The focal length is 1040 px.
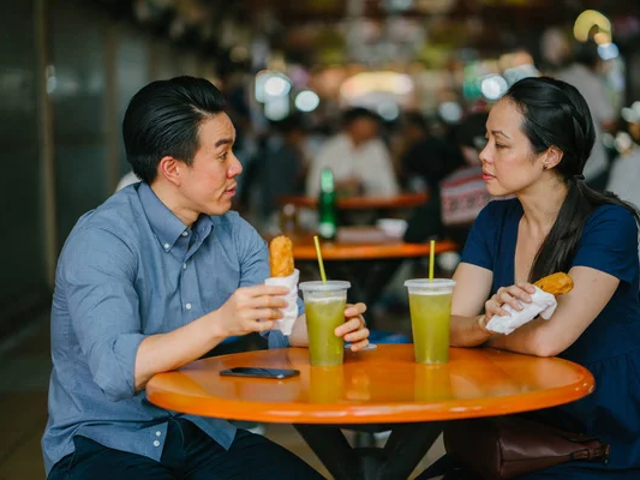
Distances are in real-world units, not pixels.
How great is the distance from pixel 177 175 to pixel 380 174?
7.12 metres

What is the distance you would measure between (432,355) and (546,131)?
0.66 m

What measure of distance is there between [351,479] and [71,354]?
0.70 metres

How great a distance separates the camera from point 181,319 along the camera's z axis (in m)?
2.49

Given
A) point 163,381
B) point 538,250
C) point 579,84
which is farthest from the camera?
point 579,84

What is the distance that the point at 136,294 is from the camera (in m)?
2.33

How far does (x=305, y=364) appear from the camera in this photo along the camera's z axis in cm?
232

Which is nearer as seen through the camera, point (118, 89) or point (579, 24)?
point (579, 24)

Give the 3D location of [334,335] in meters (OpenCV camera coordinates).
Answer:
(0.03, 0.21, 2.25)

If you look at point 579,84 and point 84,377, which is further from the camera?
point 579,84

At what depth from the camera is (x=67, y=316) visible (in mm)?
2396

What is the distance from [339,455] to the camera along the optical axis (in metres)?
2.33

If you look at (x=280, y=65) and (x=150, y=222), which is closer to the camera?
(x=150, y=222)

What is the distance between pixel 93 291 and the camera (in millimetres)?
2240

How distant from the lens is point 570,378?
2119 millimetres

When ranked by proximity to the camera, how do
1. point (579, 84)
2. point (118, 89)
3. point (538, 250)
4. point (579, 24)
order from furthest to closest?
point (118, 89) → point (579, 24) → point (579, 84) → point (538, 250)

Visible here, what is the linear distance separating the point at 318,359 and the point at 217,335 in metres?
0.27

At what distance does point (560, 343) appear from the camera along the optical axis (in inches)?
92.2

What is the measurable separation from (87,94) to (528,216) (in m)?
7.43

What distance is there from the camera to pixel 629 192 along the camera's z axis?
5.90 meters

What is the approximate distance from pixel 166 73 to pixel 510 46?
16381 mm

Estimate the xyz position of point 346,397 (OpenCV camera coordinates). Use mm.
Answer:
(50, 298, 1964)

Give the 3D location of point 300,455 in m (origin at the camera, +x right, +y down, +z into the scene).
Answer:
(-0.08, 0.90, 4.35)
